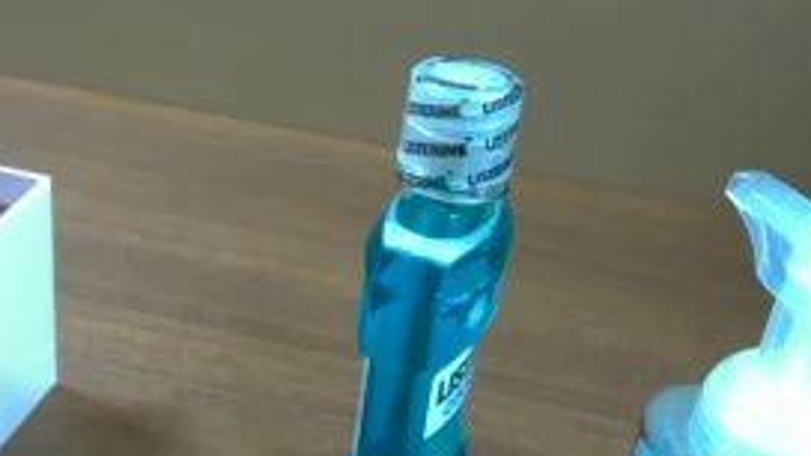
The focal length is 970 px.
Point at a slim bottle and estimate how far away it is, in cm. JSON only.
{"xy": [442, 233], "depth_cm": 26.0}
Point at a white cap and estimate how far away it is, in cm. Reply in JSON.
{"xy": [779, 418], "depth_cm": 22.4}
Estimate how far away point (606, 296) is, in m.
0.513
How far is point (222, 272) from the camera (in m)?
0.478
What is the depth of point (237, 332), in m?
0.436
